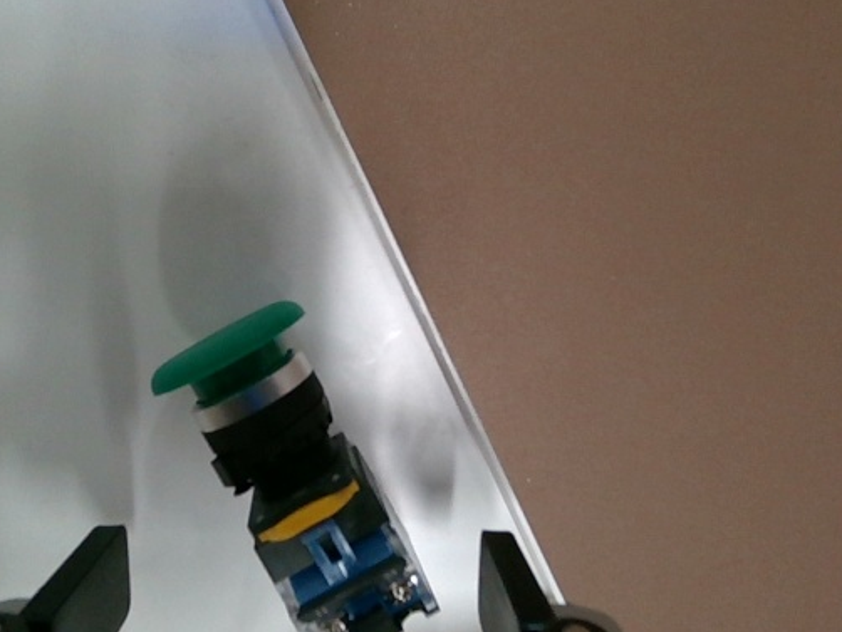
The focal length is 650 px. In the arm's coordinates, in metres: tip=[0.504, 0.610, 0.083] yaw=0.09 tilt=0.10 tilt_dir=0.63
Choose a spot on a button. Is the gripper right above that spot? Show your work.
Button: at (285, 471)
Going straight down, the gripper lands at: (310, 550)
Gap right in the image ~ -0.006 m
Gap up in the image ~ 0.027 m
Image right, in the arm's axes = (cos(yaw), sin(yaw)) = (cos(0.09), sin(0.09)) = (0.996, 0.090)
Image up, in the arm's axes = (-sin(yaw), cos(yaw)) = (-0.090, 0.996)
Move = gap right * image right + gap up * image up = -0.006 * (0.996, 0.090) + 0.027 * (-0.090, 0.996) = (-0.008, 0.026) m
New position = tip + move = (0.504, 0.610) + (-0.008, 0.026) = (0.496, 0.636) m
Length of the move = sqrt((-0.008)**2 + 0.026**2) = 0.027 m
Lined up (within 0.02 m)? 0.027 >= 0.02, so no
